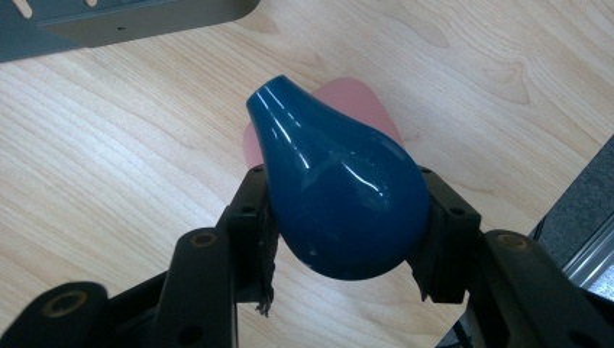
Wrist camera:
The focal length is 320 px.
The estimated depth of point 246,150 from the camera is 21.0 centimeters.
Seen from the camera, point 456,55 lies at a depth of 20.6 centimeters.
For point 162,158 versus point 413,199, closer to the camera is point 413,199.
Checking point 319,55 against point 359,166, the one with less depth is point 359,166.
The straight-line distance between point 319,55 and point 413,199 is 15.0 centimeters.
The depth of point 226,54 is 20.3 centimeters.
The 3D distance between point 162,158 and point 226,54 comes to 8.1 centimeters.
